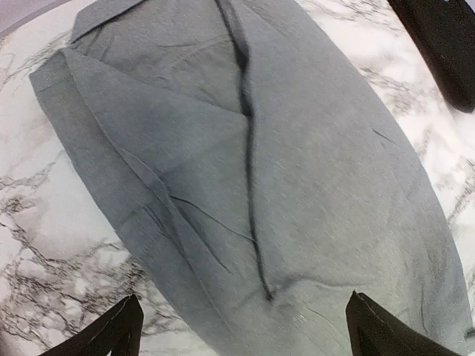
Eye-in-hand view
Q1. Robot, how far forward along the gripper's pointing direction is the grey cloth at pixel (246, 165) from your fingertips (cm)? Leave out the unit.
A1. 12

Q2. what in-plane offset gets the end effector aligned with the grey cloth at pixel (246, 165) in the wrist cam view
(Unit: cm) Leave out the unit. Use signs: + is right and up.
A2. [0, 2]

